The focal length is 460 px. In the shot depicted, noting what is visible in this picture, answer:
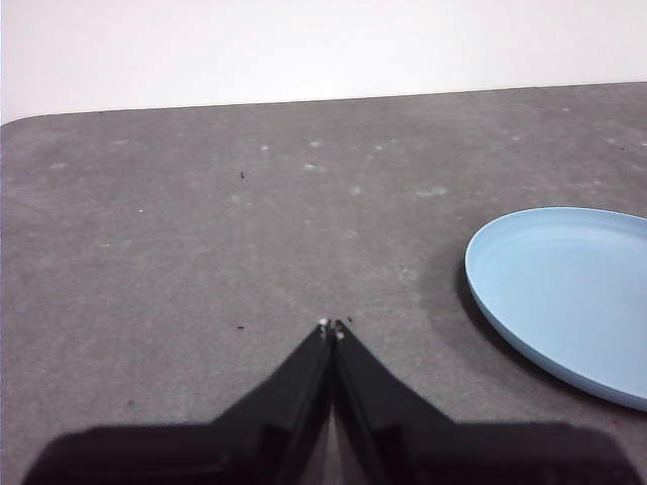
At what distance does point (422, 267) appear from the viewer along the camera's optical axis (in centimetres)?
36.5

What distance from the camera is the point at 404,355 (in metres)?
0.29

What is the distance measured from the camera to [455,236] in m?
0.40

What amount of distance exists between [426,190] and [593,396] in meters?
0.27

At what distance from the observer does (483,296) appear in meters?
0.32

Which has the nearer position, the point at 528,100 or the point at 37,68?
the point at 37,68

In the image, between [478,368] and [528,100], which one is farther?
[528,100]

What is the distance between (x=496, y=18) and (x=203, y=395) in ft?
2.43

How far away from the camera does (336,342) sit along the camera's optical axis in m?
0.11

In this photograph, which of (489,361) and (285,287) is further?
(285,287)

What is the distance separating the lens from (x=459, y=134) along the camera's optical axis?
0.62 meters

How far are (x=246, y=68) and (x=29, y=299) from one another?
50.3 centimetres

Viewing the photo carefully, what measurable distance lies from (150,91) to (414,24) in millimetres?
425

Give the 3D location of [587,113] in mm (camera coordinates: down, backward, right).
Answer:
(-194, -689, 382)

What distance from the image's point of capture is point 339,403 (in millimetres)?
108

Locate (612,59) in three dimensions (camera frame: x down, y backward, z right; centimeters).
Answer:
(-32.9, -81.9, 49.9)

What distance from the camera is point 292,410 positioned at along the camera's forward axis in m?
0.08

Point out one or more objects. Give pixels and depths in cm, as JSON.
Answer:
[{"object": "plate", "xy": [565, 294], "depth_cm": 32.7}]
